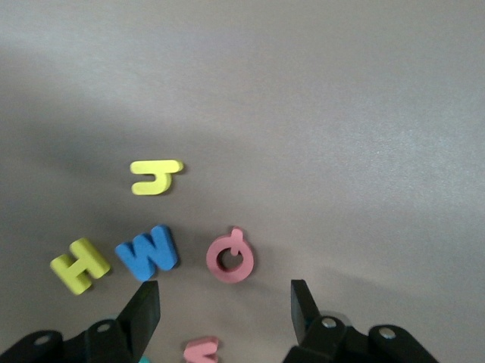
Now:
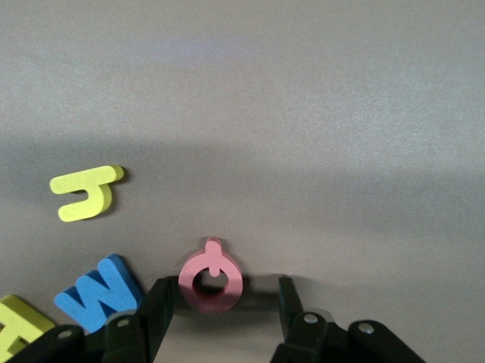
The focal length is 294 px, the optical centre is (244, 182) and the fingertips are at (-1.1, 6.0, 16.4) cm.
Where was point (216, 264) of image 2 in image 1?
[236, 247]
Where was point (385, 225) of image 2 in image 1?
[367, 244]
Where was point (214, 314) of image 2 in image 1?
[229, 282]
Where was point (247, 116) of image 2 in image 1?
[280, 143]
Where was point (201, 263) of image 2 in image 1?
[225, 244]
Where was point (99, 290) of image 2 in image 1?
[149, 248]
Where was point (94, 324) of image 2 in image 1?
[139, 272]
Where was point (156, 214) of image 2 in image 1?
[200, 201]
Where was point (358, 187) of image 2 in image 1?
[352, 212]
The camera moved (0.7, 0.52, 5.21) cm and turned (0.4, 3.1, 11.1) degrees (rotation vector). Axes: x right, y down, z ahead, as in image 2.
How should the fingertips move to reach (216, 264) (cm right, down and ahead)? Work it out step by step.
In image 1: (236, 247)
Lens distortion: small
Corrected for the turn = (236, 247) rotated by (-0.4, -3.1, -11.1) degrees = (233, 251)
Disparity in x = 233 - 216 = 17 px
Pixels from centre = 233 - 244 = -11 px
Depth = (focal length * move right - pixels from centre * move ahead) / disparity = (294 * 0.7 - (-11) * 5.21) / 17 = (205.8 - (-57.31)) / 17 = 263.11 / 17 = 15.5 cm
Right of the camera = (x - centre x) * depth / focal length = (216 - 244) * 15.5 / 294 = -1.5 cm
Down from the camera = (y - centre y) * depth / focal length = (264 - 182) * 15.5 / 294 = 4.3 cm
Offset = (right, down, depth) - fingertips = (-1.5, 4.3, 15.5) - (-1.1, 6.0, 16.4) = (-0.4, -1.7, -0.9) cm
Between the fingers? maybe
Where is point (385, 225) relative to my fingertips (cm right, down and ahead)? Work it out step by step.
In image 1: (367, 244)
Lens distortion: small
Corrected for the turn = (367, 244) rotated by (-0.4, -3.1, -11.1) degrees = (358, 222)
Disparity in x = 358 - 385 = -27 px
Pixels from centre = 358 - 244 = 114 px
Depth = (focal length * move right - pixels from centre * move ahead) / disparity = (294 * 0.7 - 114 * 5.21) / (-27) = (205.8 - 593.94) / (-27) = -388.14 / (-27) = 14.4 cm
Right of the camera = (x - centre x) * depth / focal length = (385 - 244) * 14.4 / 294 = 6.9 cm
Down from the camera = (y - centre y) * depth / focal length = (225 - 182) * 14.4 / 294 = 2.1 cm
Offset = (right, down, depth) - fingertips = (6.9, 2.1, 14.4) - (-1.1, 6.0, 16.4) = (8.0, -3.9, -2.0) cm
Between the fingers? no
